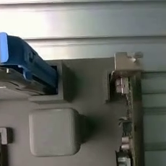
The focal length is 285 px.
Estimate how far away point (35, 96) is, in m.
0.270
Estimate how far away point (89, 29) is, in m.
0.314
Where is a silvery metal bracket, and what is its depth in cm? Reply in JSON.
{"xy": [122, 61], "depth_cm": 18.9}
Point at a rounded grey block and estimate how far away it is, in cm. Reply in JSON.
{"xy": [55, 132], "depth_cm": 16.9}
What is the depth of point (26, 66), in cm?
17.3
